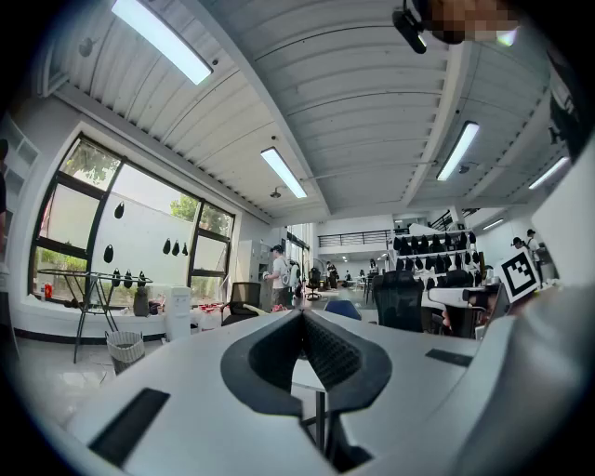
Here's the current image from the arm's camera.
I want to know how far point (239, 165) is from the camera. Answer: It's roughly 2.19 m from the lens.
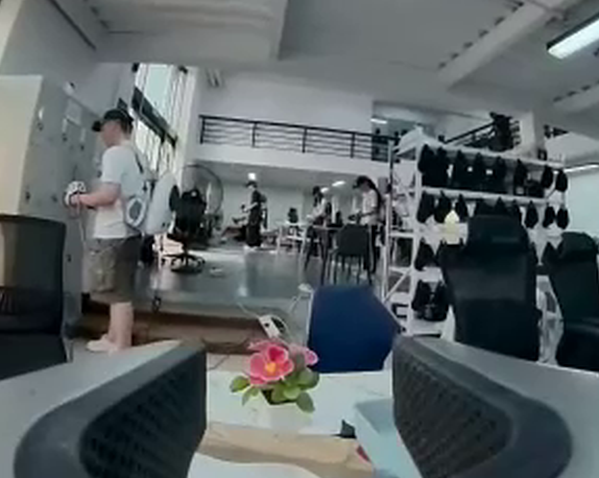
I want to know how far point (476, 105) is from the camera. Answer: It's roughly 3.25 m from the lens.
